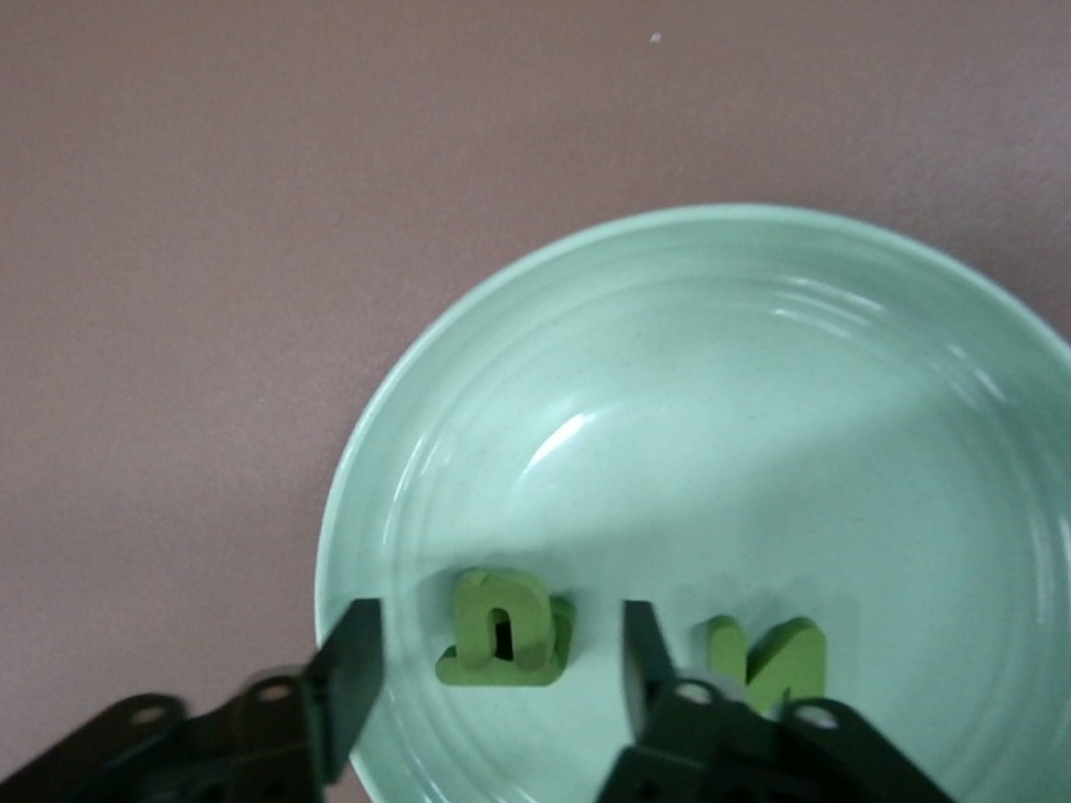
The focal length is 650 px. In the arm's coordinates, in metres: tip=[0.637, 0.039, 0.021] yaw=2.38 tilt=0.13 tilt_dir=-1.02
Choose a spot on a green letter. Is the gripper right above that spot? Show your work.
Green letter: pixel (504, 629)
Going straight down, the gripper lands at: (501, 650)
Offset right in the picture: about 0.000 m
Offset up in the picture: about 0.003 m
Picture right, in the arm's axes = (cos(yaw), sin(yaw)) = (cos(2.38), sin(2.38)) = (-0.724, 0.690)
Picture up, in the arm's axes = (-sin(yaw), cos(yaw)) = (-0.690, -0.724)
Move = offset right * picture right + offset up * picture up = 0.000 * (-0.724, 0.690) + 0.003 * (-0.690, -0.724) = (-0.002, -0.002) m
Target = tip + move = (0.637, 0.039) + (-0.002, -0.002) = (0.635, 0.037) m
Length of the move = sqrt((-0.002)^2 + (-0.002)^2) = 0.003 m
Lined up (within 0.02 m)? 0.003 < 0.02, so yes
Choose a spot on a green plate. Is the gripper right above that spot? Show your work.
Green plate: pixel (871, 368)
Going straight down, the gripper lands at: (501, 650)
Offset right in the picture: about 0.094 m
Offset up in the picture: about 0.070 m
Picture right, in the arm's axes = (cos(yaw), sin(yaw)) = (cos(2.38), sin(2.38)) = (-0.724, 0.690)
Picture up, in the arm's axes = (-sin(yaw), cos(yaw)) = (-0.690, -0.724)
Move = offset right * picture right + offset up * picture up = 0.094 * (-0.724, 0.690) + 0.070 * (-0.690, -0.724) = (-0.116, 0.014) m
Target = tip + move = (0.637, 0.039) + (-0.116, 0.014) = (0.521, 0.053) m
Length of the move = sqrt((-0.116)^2 + 0.014^2) = 0.117 m
Lined up (within 0.02 m)? 0.117 >= 0.02, so no
